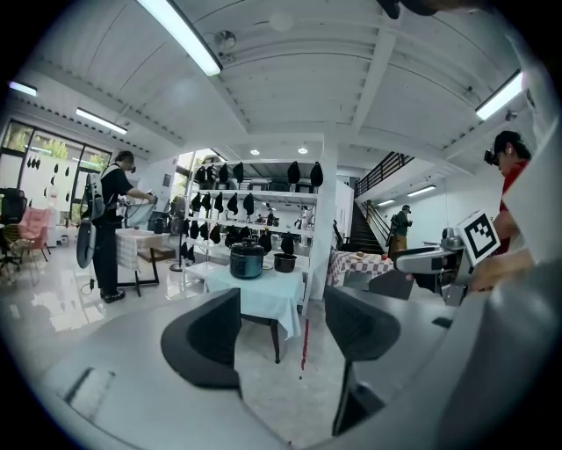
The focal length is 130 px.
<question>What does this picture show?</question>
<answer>It shows a large white room seen through a fisheye lens, with a gripper in the foreground, pots on a cloth-covered table, shelves hung with dark items behind it, and people working on both sides.</answer>
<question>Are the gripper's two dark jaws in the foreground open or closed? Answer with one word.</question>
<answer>Open</answer>
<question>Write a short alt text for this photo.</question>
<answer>A wide fisheye view past a gripper's dark jaws shows a bright white workspace with people, a cloth-covered table and a staircase.</answer>
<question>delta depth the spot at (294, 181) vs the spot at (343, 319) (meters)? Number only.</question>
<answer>1.44</answer>
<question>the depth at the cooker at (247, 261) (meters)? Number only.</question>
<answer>0.87</answer>
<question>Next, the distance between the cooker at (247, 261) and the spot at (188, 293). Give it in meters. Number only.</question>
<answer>1.43</answer>
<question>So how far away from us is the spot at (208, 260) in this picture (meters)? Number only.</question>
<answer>2.50</answer>
